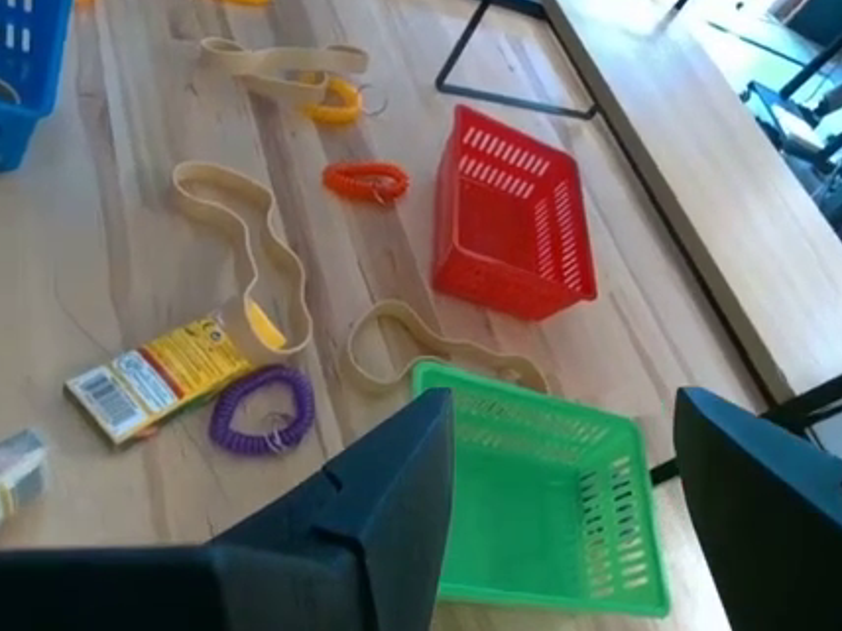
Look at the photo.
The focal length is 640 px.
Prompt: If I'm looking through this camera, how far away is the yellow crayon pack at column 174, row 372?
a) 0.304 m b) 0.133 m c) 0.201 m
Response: a)

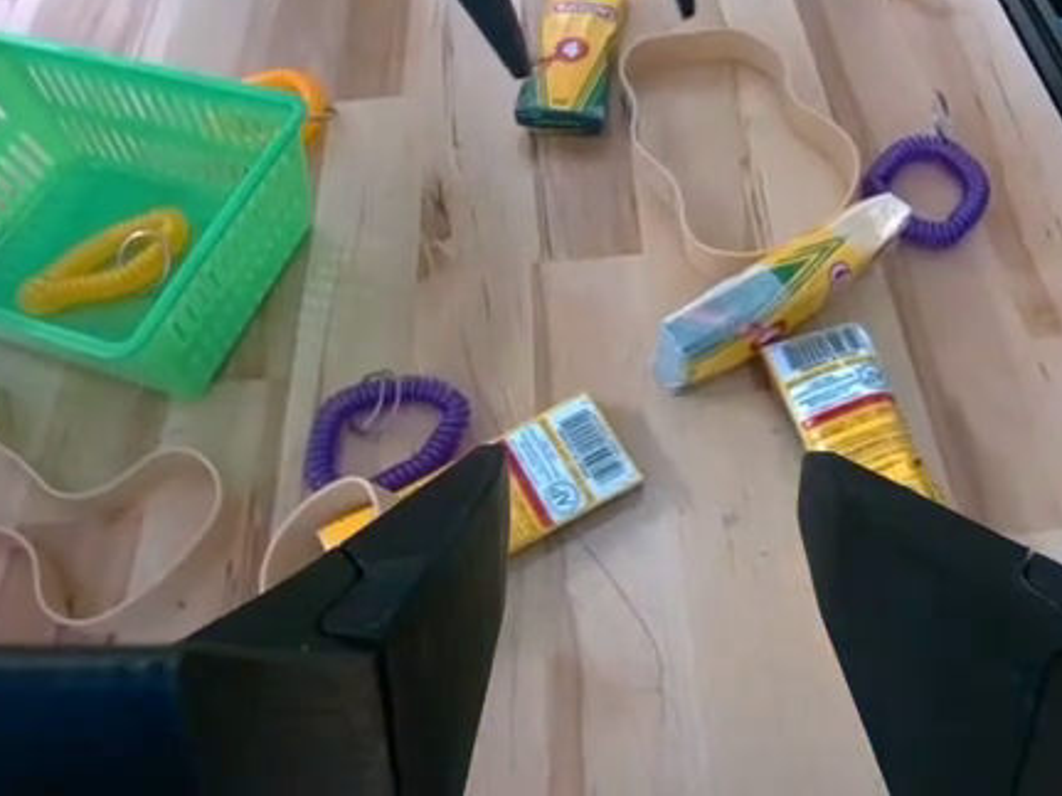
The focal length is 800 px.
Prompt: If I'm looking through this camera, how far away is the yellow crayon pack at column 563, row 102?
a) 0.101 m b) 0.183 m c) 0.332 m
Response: c)

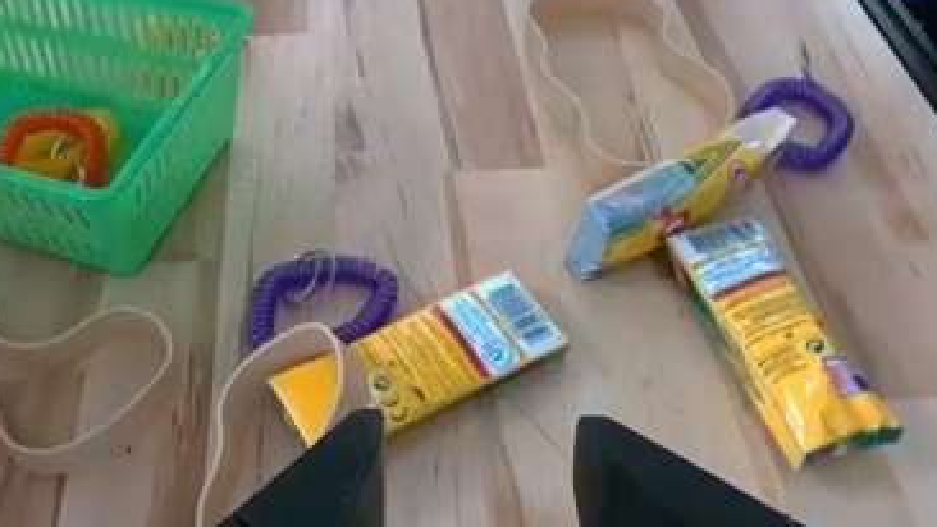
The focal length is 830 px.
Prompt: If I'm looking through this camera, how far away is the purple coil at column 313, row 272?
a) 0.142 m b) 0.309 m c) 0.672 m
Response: b)

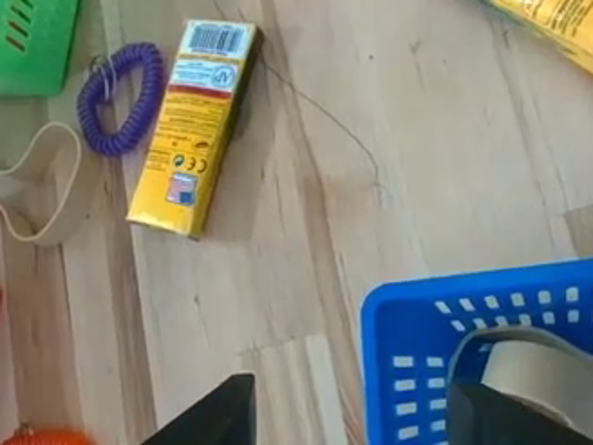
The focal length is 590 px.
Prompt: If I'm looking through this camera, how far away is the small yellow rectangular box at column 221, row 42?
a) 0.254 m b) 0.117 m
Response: a)

